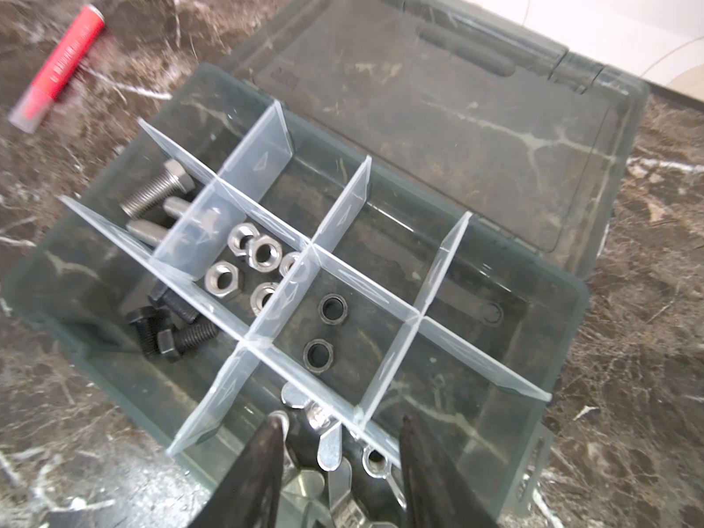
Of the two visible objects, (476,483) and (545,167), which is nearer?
(476,483)

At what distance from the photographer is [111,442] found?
196mm

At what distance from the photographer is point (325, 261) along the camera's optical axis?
191 millimetres

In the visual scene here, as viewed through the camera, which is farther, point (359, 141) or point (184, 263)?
point (359, 141)

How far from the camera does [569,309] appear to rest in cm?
17.5

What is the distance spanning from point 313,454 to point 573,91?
346 millimetres

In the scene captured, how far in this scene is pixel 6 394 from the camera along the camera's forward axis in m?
0.203

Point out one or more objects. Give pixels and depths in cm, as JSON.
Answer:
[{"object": "red tube", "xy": [56, 68], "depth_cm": 26.4}, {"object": "grey organizer box", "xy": [560, 329], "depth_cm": 17.4}]

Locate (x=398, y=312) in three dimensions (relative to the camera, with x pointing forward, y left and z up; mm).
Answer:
(193, -29, -29)

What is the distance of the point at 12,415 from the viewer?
0.656 ft

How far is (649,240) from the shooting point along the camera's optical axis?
23.3 centimetres

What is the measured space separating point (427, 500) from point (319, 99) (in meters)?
0.278

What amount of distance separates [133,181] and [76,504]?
0.204 meters

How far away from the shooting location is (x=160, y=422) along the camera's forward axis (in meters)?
0.161

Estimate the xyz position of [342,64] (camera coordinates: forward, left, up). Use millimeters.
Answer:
(277, 9, 176)

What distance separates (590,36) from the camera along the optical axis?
294mm

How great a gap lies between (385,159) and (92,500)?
0.306 meters

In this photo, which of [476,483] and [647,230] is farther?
[647,230]
